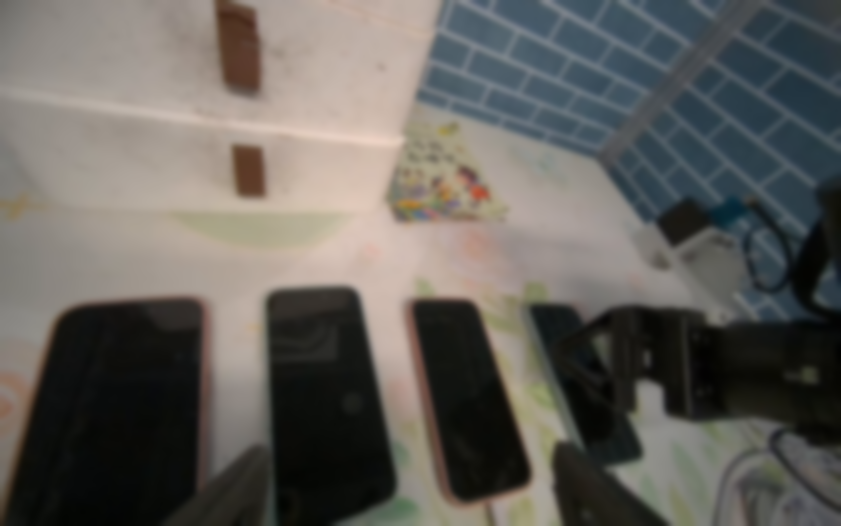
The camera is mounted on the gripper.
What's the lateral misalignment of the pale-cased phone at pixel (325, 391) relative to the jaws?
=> 5.6 centimeters left, approximately.
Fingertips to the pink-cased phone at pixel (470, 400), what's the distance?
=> Approximately 14.8 centimeters.
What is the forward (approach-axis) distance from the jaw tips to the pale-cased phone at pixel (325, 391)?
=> Roughly 8.3 centimeters ahead of the tips.
